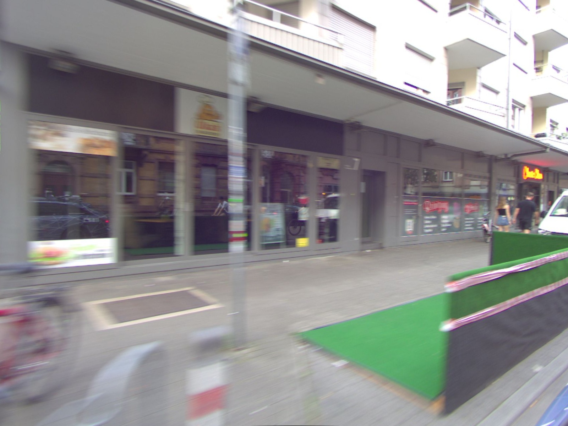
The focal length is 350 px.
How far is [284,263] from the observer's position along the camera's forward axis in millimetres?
7784

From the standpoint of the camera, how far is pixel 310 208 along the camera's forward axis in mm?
8460

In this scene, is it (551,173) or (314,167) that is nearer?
(314,167)

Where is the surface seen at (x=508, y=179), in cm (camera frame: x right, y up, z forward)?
(1007, 144, 1545)

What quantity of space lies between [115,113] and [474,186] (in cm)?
1458

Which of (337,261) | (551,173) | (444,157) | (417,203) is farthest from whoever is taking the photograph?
(551,173)

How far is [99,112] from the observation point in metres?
5.69

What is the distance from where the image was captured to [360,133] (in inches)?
373

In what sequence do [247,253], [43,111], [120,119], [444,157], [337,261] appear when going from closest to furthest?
1. [43,111]
2. [120,119]
3. [247,253]
4. [337,261]
5. [444,157]

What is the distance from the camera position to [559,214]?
8.21 m

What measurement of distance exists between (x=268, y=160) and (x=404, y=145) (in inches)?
177

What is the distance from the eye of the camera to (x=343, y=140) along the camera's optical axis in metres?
9.00

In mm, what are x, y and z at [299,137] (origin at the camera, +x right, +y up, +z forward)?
(377, 1684, 8179)

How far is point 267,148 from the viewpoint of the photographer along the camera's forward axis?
765 cm

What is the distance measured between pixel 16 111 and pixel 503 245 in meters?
8.48

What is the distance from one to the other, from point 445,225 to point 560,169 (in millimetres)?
13090

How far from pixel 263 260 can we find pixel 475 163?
1033 cm

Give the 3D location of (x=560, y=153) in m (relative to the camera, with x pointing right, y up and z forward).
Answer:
(12.18, 2.50, 15.07)

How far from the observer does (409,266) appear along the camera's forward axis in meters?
7.71

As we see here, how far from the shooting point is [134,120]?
19.7 feet

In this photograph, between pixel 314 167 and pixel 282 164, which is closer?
pixel 314 167

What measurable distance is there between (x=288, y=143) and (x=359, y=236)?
4.62 m

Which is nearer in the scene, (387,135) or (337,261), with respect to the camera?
(337,261)
